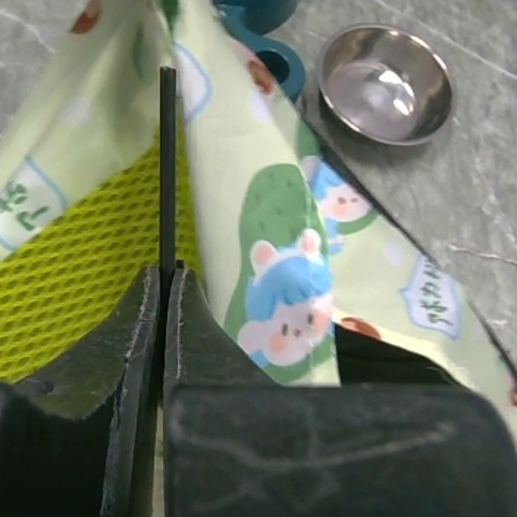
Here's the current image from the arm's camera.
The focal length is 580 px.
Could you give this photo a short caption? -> Gripper over cartoon-printed fabric
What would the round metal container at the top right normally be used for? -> It is a bowl, normally used for holding food or small items.
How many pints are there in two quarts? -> There are four pints in two quarts.
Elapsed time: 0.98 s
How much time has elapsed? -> The elapsed time is 0.98 seconds.
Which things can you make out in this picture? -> There is a cartoon-printed fabric, a yellow-green mesh material, a shiny metal bowl, a teal object, a grey surface and dark gripper parts.
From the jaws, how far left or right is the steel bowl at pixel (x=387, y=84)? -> right 175 mm
